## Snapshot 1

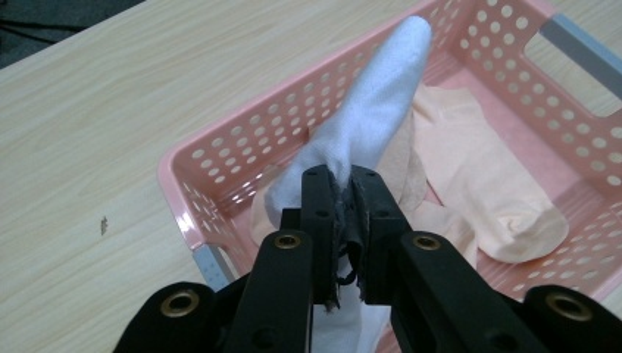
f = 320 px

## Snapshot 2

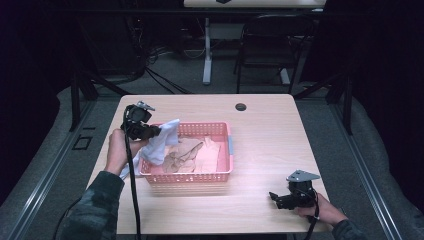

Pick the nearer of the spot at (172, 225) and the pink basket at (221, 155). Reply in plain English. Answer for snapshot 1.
Comparing the spot at (172, 225) with the pink basket at (221, 155), the nearer to the camera is the pink basket at (221, 155).
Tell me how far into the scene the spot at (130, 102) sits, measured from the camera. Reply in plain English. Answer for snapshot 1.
The estimated depth of the spot at (130, 102) from the camera is 31.7 centimeters.
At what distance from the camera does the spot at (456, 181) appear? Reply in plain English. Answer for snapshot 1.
Looking through the camera, the spot at (456, 181) is about 26.9 centimeters away.
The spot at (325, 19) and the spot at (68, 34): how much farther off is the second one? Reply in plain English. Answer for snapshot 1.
The front-to-back separation from the spot at (325, 19) back to the spot at (68, 34) is 86.8 centimeters.
